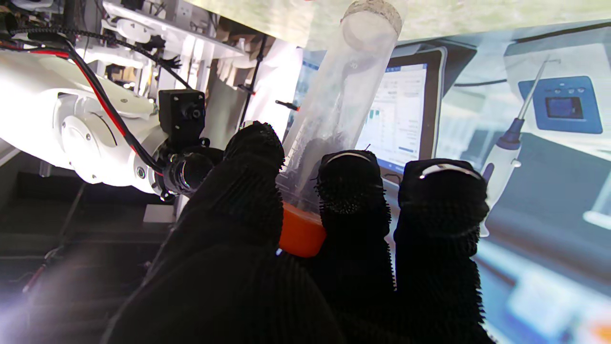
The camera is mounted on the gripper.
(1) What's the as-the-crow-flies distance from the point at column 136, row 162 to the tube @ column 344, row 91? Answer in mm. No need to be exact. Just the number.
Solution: 234
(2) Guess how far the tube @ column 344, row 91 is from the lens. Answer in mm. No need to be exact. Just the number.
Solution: 125
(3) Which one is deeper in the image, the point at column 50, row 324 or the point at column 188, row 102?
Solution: point at column 50, row 324
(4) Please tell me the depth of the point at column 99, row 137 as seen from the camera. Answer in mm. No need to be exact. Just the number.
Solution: 270
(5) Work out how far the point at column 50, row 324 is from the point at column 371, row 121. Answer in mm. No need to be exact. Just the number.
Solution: 3138
